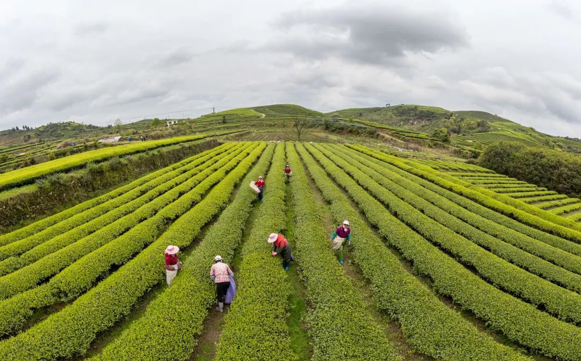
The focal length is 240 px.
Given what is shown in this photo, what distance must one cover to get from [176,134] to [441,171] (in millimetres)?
58664

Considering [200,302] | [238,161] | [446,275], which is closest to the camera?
[200,302]

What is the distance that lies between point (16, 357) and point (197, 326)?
172 inches

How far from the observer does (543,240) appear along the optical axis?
1619cm

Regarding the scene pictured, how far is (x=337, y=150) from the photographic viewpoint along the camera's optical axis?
44.6 meters

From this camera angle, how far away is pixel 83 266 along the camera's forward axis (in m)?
9.66

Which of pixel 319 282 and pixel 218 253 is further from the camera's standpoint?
pixel 218 253

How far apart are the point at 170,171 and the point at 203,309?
21.7 m

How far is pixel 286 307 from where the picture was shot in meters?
8.37

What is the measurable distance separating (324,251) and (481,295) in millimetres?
6053

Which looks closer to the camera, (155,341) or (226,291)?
(155,341)

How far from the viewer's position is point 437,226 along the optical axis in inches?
571

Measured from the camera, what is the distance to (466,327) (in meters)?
7.55

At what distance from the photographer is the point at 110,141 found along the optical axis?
47656 millimetres

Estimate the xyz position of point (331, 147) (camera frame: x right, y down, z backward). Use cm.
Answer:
(844, -679, -4962)

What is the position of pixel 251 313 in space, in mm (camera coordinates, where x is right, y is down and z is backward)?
(-1224, 4196, -7594)

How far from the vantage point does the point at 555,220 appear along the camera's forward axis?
19.9m

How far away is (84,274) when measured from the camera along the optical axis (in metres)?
9.38

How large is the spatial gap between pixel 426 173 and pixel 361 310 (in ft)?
85.9

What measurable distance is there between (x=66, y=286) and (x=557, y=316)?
18.5 metres

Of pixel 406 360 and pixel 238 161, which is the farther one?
pixel 238 161

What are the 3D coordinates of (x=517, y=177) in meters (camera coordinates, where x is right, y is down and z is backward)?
(43.30, -0.56, -46.09)

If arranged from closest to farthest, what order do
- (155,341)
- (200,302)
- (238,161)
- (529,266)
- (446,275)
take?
(155,341) < (200,302) < (446,275) < (529,266) < (238,161)
